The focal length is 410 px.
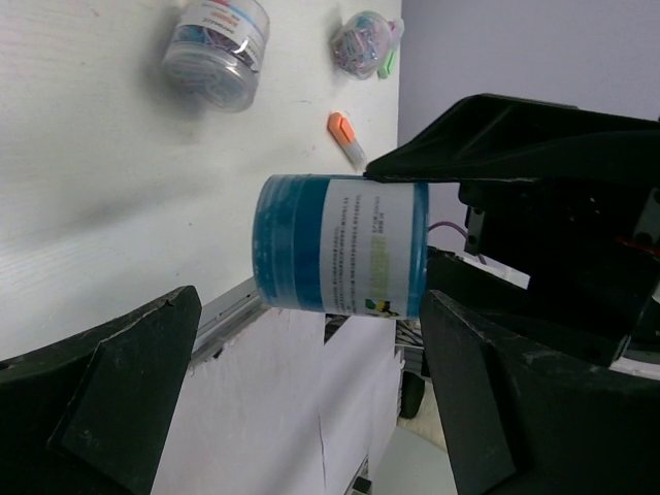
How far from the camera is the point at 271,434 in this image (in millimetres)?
461

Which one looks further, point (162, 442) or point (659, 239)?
point (659, 239)

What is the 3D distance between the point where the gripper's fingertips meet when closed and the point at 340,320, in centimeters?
48.3

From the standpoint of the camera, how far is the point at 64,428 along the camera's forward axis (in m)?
0.07

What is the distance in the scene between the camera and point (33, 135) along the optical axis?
196mm

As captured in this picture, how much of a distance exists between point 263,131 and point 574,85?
581mm

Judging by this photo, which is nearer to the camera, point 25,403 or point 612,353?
point 25,403

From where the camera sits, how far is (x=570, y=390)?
0.192 ft

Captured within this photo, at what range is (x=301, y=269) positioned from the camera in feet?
0.54

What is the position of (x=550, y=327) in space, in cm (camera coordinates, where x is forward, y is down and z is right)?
(19.2, 3.6, 10.9)

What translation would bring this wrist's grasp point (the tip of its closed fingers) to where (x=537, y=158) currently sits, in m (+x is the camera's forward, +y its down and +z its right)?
(0.011, -0.054, 0.091)

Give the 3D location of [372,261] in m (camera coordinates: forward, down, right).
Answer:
(0.159, 0.004, 0.020)

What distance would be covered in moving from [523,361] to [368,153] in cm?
56.9

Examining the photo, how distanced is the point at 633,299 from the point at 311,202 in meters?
0.15

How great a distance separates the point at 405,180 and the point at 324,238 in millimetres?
42

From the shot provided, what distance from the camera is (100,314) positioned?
0.24 metres

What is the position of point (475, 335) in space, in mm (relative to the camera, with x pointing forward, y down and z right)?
(96, 20, 37)

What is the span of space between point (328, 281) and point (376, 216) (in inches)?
1.29

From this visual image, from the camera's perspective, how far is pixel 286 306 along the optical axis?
0.602 ft

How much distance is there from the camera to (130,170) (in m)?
0.25

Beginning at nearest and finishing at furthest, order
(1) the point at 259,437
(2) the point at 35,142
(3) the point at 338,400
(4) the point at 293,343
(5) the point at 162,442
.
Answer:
(5) the point at 162,442 < (2) the point at 35,142 < (1) the point at 259,437 < (4) the point at 293,343 < (3) the point at 338,400

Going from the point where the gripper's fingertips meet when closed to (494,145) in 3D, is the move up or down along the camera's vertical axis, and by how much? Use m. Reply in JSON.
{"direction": "up", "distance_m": 0.064}

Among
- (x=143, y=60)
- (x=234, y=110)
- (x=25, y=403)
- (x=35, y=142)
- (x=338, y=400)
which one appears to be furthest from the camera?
(x=338, y=400)

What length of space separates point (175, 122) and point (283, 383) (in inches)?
12.25

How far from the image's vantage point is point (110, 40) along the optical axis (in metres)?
0.23

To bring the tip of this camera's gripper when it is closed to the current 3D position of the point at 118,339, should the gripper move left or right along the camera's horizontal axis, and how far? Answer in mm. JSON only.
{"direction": "left", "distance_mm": 42}

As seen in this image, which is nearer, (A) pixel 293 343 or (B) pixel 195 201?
(B) pixel 195 201
